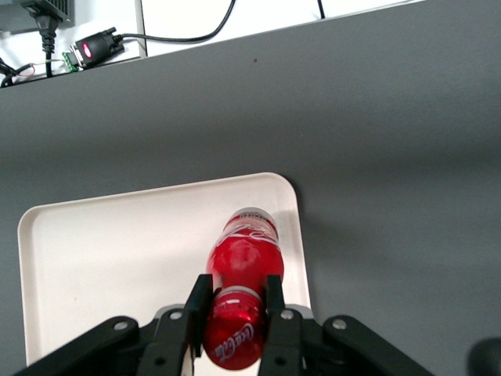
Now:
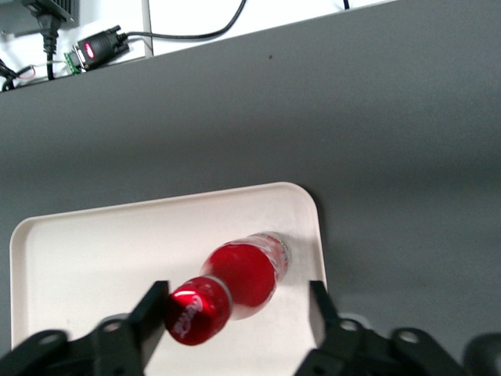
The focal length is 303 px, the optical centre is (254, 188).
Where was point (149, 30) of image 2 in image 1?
[143, 33]
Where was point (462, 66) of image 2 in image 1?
[419, 73]
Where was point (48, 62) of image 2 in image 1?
[47, 60]
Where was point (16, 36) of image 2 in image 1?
[12, 34]
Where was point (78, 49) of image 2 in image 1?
[76, 49]
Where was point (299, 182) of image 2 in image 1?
[280, 172]
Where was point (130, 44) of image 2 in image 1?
[125, 45]
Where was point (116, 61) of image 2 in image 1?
[112, 60]
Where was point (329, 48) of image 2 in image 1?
[307, 53]
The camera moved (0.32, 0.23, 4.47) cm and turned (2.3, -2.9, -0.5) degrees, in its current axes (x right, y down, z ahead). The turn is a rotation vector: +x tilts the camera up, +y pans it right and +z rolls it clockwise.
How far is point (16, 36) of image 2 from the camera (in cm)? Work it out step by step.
In image 1: (12, 34)
Lens distortion: small
Corrected for the turn = (12, 34) rotated by (-2.3, 2.9, 0.5) degrees = (42, 52)
Parallax in x = 42 − 16 = 26 px
Pixels from centre = 42 − 254 = -212 px
Depth = (focal length × move right − pixels from centre × move ahead) / parallax = (303 × 0.32 − (-212) × 4.47) / 26 = (96.96 − (-947.64)) / 26 = 1044.6 / 26 = 40.2 cm
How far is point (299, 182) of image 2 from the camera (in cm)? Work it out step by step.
In image 1: (280, 172)
Lens distortion: small
Corrected for the turn = (280, 172) rotated by (-2.3, 2.9, 0.5) degrees = (296, 184)
Parallax in x = 296 − 299 = -3 px, too small to triangulate
Depth by eye ≈ 31.1 cm
